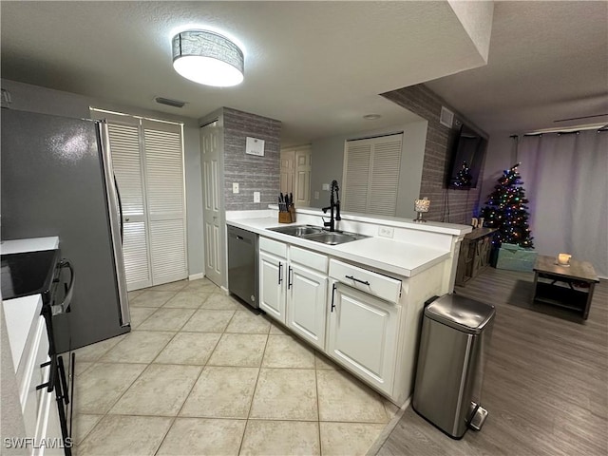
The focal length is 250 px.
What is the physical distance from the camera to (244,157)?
2.82 m

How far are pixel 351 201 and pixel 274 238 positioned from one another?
7.29ft

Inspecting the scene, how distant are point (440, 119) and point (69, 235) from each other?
394cm

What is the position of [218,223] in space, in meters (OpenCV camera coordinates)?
(-1.03, -0.05, 2.95)

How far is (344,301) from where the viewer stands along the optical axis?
1618mm

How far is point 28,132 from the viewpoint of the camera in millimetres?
1596

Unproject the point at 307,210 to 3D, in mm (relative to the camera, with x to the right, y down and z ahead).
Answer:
(36, -189, 2654)

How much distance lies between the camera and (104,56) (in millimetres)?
1615

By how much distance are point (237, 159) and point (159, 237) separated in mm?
1369

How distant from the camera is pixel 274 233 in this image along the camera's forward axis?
211cm

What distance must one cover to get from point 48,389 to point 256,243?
1632 millimetres

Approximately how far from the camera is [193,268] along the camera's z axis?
335 centimetres

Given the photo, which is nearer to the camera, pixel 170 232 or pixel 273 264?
pixel 273 264

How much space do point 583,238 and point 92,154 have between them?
6.71m

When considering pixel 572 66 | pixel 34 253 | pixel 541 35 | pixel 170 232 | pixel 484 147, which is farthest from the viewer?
pixel 484 147

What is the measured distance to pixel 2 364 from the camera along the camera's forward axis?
0.44m

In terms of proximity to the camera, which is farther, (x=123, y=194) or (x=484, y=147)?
(x=484, y=147)

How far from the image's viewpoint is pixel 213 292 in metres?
2.99

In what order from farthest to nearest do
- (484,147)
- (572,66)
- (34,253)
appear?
(484,147)
(572,66)
(34,253)

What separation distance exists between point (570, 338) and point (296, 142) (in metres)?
4.38

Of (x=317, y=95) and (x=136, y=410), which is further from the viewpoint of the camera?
(x=317, y=95)

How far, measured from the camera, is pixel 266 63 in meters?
1.66

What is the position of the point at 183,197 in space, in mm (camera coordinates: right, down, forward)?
(-1523, -391, 3129)
